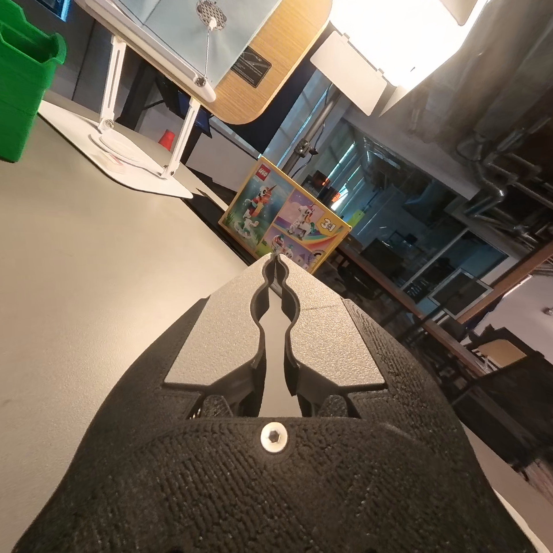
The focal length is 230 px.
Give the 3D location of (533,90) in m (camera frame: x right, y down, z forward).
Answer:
(2.412, -1.752, 2.180)

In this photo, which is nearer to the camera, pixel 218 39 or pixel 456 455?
pixel 456 455

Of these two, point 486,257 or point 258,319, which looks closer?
point 258,319

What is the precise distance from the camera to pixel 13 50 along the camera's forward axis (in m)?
0.171

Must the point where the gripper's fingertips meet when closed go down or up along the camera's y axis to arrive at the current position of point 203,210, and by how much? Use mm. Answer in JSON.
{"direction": "up", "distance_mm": 112}

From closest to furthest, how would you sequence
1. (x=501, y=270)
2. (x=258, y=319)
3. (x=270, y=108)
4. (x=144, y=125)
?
(x=258, y=319), (x=270, y=108), (x=144, y=125), (x=501, y=270)

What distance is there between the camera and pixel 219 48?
0.322 m

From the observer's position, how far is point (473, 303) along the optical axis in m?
1.587

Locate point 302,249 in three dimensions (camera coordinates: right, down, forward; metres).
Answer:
(0.043, -0.044, 0.379)

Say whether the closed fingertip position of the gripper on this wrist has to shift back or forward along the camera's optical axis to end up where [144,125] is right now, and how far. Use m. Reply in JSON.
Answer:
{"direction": "forward", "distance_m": 2.369}

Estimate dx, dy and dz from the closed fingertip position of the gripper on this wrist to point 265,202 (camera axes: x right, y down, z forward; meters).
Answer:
(-0.018, -0.111, 0.238)

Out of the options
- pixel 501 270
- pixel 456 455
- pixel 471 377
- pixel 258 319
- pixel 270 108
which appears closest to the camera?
pixel 456 455

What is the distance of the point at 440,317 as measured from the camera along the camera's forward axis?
4.121m

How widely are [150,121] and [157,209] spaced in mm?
3009

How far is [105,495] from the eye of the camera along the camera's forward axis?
4.2 centimetres

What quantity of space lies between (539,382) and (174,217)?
2.049 m

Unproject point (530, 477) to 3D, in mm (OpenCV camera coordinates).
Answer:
(2854, 2267, 2611)

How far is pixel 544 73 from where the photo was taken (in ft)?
6.578

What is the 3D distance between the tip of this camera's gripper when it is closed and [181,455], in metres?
0.119

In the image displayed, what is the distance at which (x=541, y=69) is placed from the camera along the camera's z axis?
200.0 cm

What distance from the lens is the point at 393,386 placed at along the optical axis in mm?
64

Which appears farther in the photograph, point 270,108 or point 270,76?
point 270,108

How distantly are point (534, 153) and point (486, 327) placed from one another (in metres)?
2.720

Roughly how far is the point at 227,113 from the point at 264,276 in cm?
33.0

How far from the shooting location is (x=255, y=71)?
327 millimetres

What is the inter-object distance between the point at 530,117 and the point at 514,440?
3357 mm

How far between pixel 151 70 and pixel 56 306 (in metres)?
1.598
